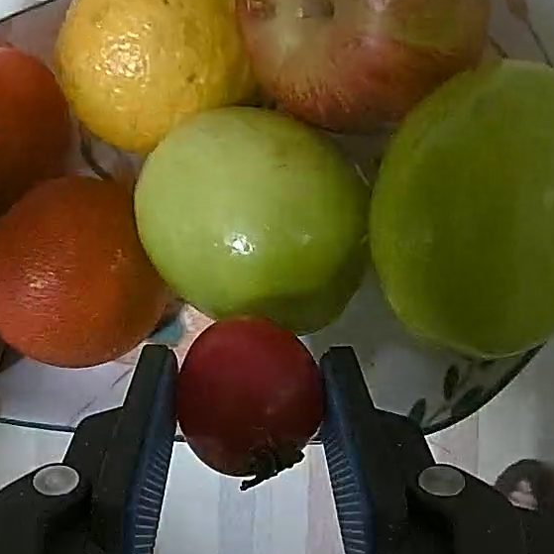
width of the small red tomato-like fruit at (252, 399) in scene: 1.1 inches
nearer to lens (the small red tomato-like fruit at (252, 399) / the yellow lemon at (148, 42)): the small red tomato-like fruit
